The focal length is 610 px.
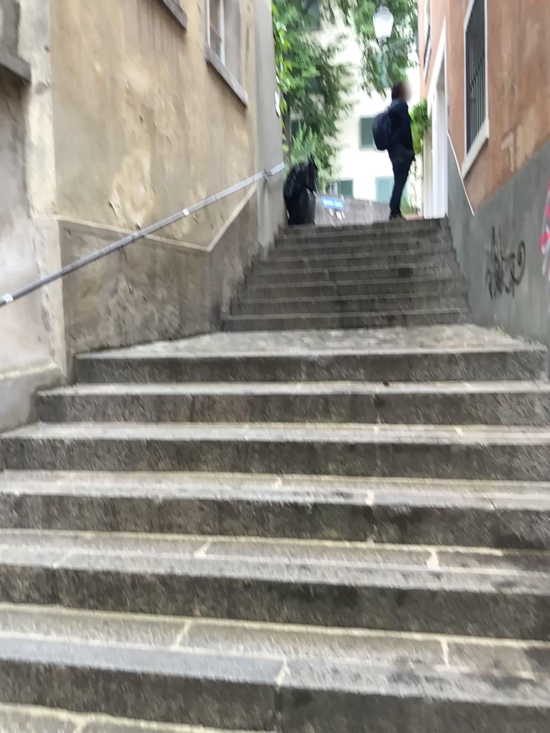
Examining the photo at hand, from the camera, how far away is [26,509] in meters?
2.54

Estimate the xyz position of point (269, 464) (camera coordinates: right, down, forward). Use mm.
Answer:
(-19, 445, 2586)

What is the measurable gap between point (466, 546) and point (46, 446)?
191 centimetres

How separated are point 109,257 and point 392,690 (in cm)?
285

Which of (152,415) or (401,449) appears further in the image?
(152,415)

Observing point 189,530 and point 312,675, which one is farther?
point 189,530

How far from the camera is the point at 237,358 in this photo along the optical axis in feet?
10.9

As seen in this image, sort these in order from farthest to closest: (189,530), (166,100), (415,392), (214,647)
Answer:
(166,100) > (415,392) > (189,530) > (214,647)

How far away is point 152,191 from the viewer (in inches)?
173

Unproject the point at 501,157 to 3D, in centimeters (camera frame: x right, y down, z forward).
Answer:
(137, -121, 369)

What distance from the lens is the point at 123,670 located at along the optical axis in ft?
5.98

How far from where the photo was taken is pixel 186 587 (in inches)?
81.3

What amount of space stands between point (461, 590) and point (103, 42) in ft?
11.9

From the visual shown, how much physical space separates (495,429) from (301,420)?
0.84 m

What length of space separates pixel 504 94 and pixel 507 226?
29.5 inches

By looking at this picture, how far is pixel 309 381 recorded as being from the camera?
306cm

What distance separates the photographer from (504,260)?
3.81m

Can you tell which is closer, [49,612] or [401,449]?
[49,612]

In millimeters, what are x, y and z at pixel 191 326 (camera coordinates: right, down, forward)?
(-629, -246, 4699)

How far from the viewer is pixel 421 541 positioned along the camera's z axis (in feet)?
7.15

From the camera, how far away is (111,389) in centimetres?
313

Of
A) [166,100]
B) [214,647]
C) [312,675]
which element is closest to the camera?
[312,675]

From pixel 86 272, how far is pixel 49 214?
0.37 meters
